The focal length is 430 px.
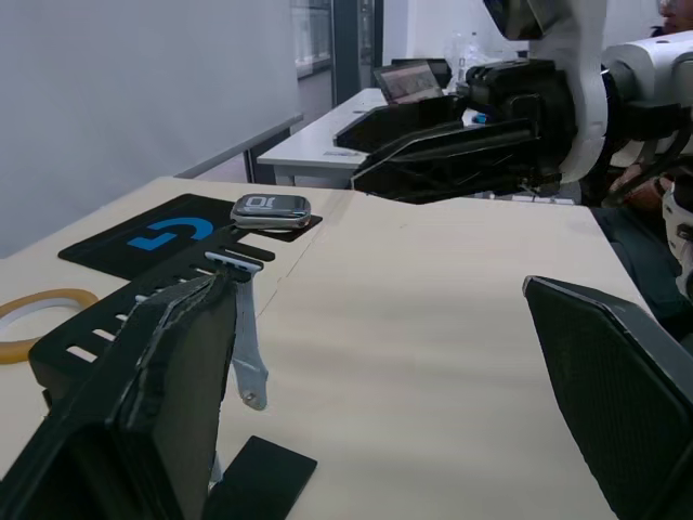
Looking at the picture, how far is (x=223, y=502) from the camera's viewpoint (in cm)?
29.3

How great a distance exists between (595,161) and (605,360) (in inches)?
6.45

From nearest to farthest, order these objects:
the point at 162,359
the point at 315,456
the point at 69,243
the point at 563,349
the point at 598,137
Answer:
the point at 162,359, the point at 563,349, the point at 598,137, the point at 315,456, the point at 69,243

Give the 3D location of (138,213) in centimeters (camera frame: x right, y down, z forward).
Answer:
(-36.8, -8.5, 76.9)

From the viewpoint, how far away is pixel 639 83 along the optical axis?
0.211 m

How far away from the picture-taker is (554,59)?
0.194 meters

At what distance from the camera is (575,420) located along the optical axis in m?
0.082

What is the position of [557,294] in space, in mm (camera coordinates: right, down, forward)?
(45, 7, 88)

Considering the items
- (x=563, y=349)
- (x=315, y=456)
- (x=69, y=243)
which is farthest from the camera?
(x=69, y=243)

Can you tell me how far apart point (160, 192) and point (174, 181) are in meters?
0.052

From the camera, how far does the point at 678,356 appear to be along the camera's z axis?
0.063 metres

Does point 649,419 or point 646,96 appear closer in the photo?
point 649,419

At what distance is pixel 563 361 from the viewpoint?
0.086m

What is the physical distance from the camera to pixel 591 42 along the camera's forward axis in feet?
0.591

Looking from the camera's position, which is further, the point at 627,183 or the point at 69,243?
the point at 69,243

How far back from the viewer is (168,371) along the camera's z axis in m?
0.061

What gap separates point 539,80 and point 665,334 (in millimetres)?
162

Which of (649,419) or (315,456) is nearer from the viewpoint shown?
(649,419)

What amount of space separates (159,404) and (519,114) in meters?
0.186

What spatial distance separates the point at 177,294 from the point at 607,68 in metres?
0.237

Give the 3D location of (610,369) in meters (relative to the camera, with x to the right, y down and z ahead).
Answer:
(0.045, 0.018, 0.071)

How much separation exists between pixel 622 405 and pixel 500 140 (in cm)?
14.0

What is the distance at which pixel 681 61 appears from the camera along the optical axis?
204 mm
